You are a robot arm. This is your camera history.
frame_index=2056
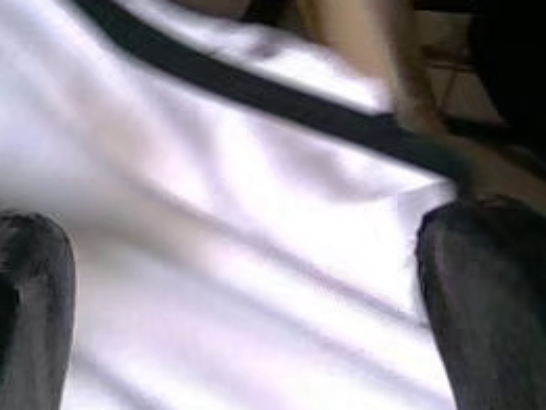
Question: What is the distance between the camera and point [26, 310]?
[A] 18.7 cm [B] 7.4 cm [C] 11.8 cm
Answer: [B] 7.4 cm

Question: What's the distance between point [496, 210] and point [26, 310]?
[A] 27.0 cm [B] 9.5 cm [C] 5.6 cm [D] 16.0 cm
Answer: [C] 5.6 cm

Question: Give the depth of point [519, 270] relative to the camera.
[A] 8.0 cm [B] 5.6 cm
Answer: [A] 8.0 cm

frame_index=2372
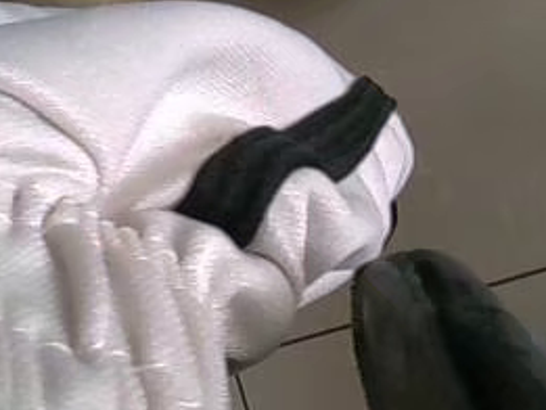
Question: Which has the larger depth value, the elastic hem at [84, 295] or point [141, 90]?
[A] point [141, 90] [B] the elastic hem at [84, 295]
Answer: [A] point [141, 90]

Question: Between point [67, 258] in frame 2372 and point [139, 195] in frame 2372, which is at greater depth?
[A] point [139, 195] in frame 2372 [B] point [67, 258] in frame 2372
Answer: [A] point [139, 195] in frame 2372

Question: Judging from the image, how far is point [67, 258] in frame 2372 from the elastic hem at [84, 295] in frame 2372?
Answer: 0.4 cm.

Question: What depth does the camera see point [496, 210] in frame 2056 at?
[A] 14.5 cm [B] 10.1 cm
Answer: [B] 10.1 cm

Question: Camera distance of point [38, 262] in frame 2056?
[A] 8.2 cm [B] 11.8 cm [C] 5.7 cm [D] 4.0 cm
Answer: [A] 8.2 cm

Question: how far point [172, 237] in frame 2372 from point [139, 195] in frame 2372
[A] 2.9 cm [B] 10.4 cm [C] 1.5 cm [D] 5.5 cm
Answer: [C] 1.5 cm

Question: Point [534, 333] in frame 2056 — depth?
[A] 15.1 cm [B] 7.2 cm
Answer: [B] 7.2 cm

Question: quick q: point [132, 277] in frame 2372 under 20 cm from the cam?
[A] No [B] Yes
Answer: [B] Yes

